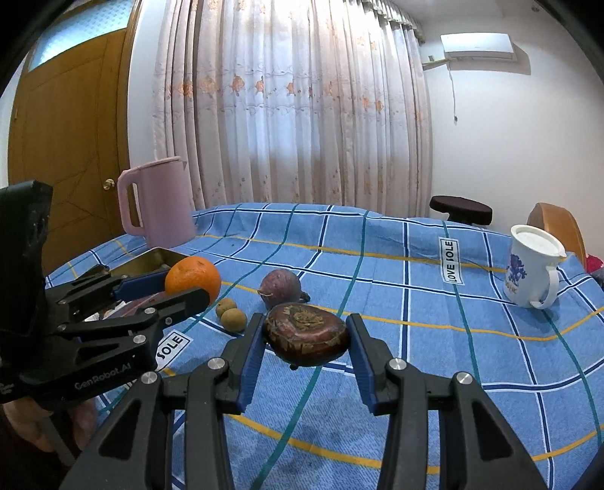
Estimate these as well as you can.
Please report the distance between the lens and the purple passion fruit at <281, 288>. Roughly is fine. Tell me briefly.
Looks like 25 cm.
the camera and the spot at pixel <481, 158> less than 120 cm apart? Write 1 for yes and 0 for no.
0
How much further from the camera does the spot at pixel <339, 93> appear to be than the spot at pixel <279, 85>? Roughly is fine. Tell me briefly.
Around 18 cm, I think.
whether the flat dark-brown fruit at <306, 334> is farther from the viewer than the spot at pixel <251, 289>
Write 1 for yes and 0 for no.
0
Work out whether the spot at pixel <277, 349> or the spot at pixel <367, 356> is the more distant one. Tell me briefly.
It would be the spot at pixel <277, 349>.
